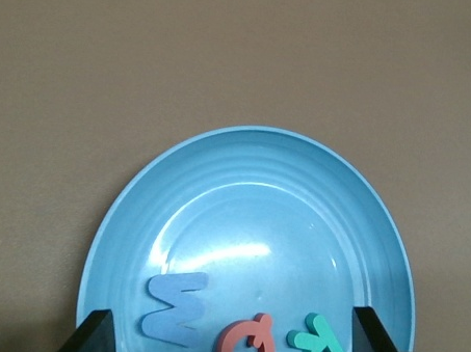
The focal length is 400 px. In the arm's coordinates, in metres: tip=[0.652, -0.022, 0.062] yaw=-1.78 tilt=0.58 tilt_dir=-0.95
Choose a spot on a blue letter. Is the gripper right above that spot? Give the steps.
Blue letter: at (162, 325)
Where the gripper would land: (195, 307)
Offset right in the image ≈ -0.017 m
Offset up in the image ≈ -0.008 m
Image right, in the arm's axes = (cos(yaw), sin(yaw)) = (cos(-1.78), sin(-1.78)) = (-0.208, -0.978)
Image up, in the arm's axes = (-sin(yaw), cos(yaw)) = (0.978, -0.208)
Move = offset right · image right + offset up · image up = -0.017 · (-0.208, -0.978) + (-0.008) · (0.978, -0.208) = (-0.004, 0.018) m
New position = tip + move = (0.652, -0.022) + (-0.004, 0.018) = (0.648, -0.004) m
Distance to move = √((-0.004)² + 0.018²) = 0.018 m
Lined up (within 0.02 m)? 0.018 < 0.02, so yes
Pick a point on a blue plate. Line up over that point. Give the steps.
Blue plate: at (257, 209)
Where the gripper would land: (195, 307)
Offset right in the image ≈ 0.038 m
Offset up in the image ≈ 0.057 m
Image right, in the arm's axes = (cos(yaw), sin(yaw)) = (cos(-1.78), sin(-1.78)) = (-0.208, -0.978)
Image up, in the arm's axes = (-sin(yaw), cos(yaw)) = (0.978, -0.208)
Move = offset right · image right + offset up · image up = 0.038 · (-0.208, -0.978) + 0.057 · (0.978, -0.208) = (0.048, -0.049) m
New position = tip + move = (0.652, -0.022) + (0.048, -0.049) = (0.700, -0.071) m
Distance to move = √(0.048² + (-0.049)²) = 0.069 m
Already lined up (within 0.02 m)? 0.069 ≥ 0.02, so no
